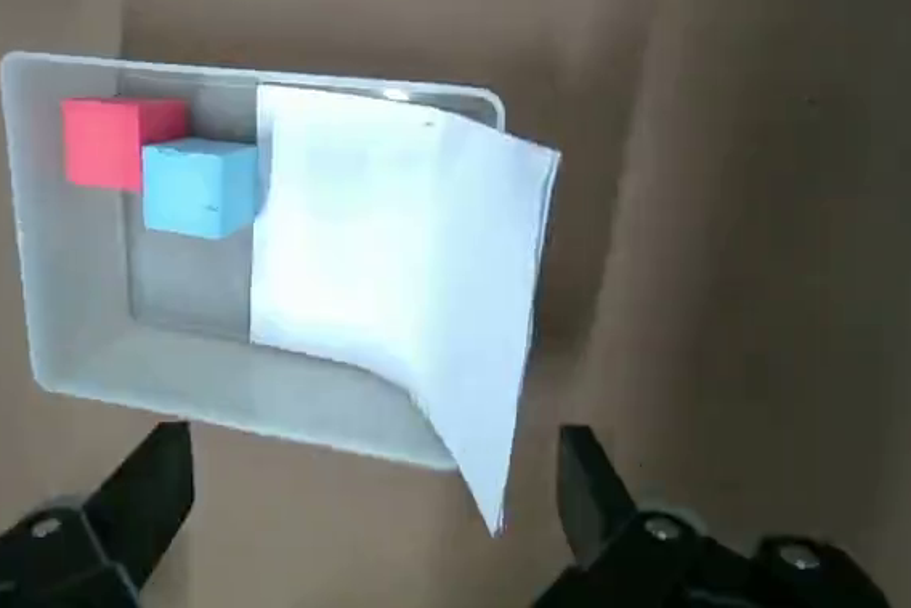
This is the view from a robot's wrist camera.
> Where would the red cube located at <121, 141> land, top or bottom, once the image is given a quarter-turn clockwise?
(A) bottom (B) top
B
> Should someone behind the camera, looking the same way, grab the red cube located at <121, 141> with their left or right hand to avoid reaching across their body?
(A) right (B) left
B
